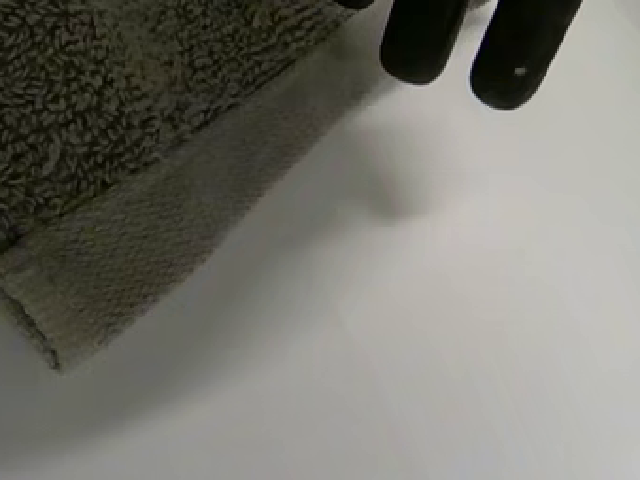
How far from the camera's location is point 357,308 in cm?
15.2

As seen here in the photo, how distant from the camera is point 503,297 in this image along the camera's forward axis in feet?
0.600

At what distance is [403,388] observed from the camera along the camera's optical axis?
0.149 metres

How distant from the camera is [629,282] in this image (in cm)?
22.9

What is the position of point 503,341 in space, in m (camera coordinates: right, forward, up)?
(0.041, 0.176, -0.023)

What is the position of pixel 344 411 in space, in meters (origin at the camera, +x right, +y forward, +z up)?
(0.004, 0.137, -0.031)

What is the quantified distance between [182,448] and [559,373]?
0.105 metres

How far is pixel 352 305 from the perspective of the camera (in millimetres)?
151

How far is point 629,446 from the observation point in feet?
0.623

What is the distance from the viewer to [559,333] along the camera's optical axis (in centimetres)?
19.1

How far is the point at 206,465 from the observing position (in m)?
0.114

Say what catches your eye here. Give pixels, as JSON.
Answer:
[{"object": "towel", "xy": [117, 65]}]
